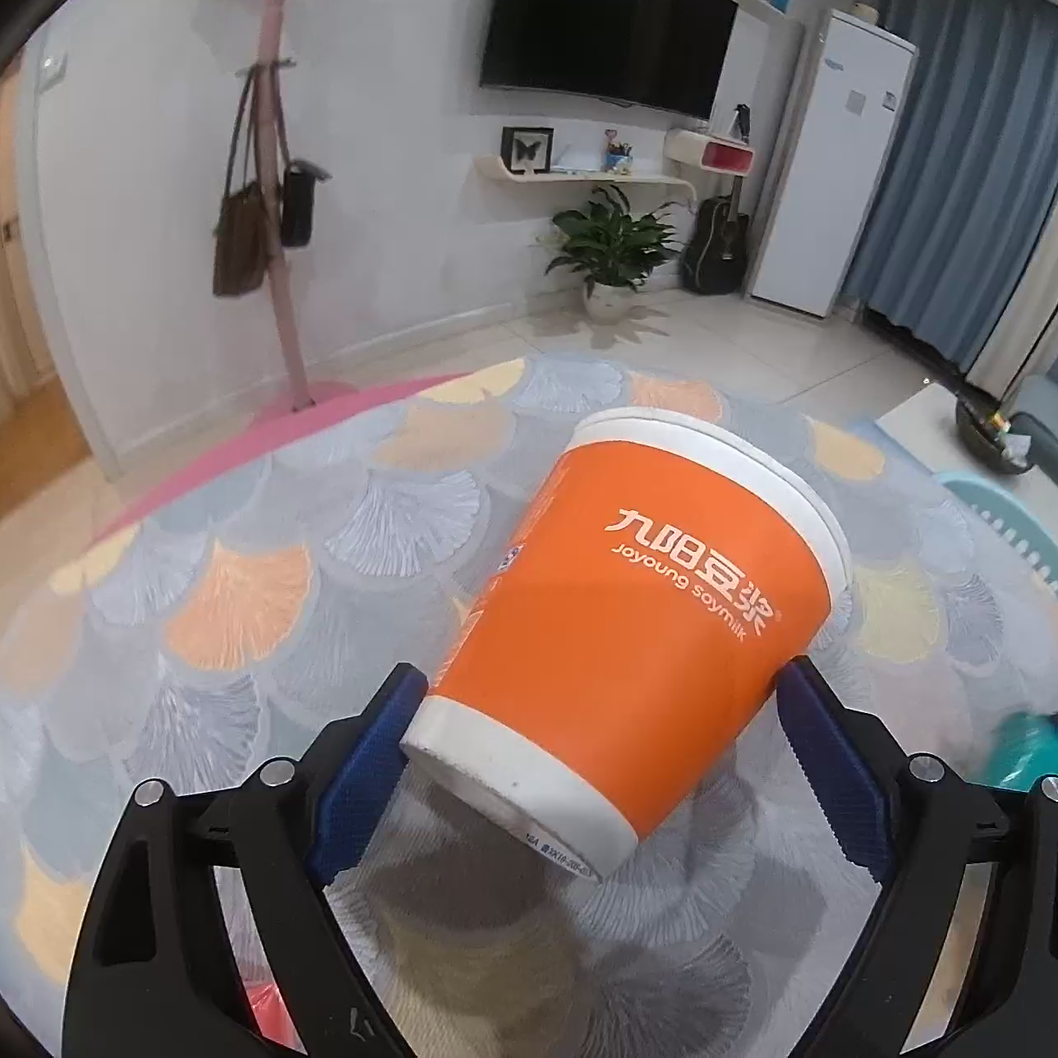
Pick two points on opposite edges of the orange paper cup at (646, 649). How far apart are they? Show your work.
Physical span ≈ 6.6 cm
Endpoints: (508, 555), (750, 719)
Span in pixels = √((750 - 508)² + (719 - 555)²) = 292 px
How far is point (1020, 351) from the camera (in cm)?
174.2
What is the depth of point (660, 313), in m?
2.017
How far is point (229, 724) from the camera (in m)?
0.106
